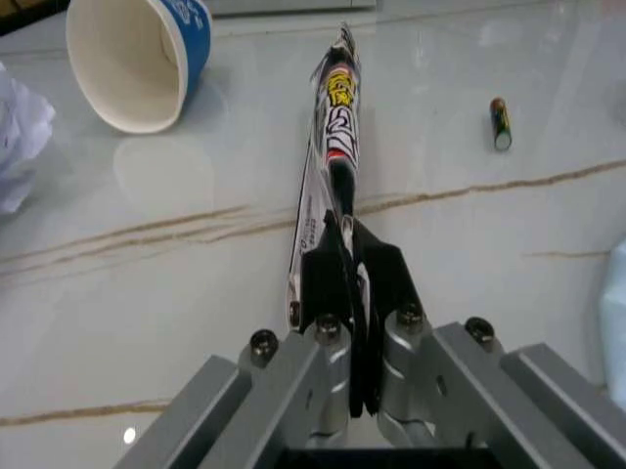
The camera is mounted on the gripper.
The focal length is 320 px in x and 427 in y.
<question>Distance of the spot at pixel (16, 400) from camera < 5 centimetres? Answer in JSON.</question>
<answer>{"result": false}</answer>
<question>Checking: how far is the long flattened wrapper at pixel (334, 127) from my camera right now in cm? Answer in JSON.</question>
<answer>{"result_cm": 15.4}</answer>
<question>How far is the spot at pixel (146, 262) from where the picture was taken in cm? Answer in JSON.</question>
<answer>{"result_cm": 16.0}</answer>
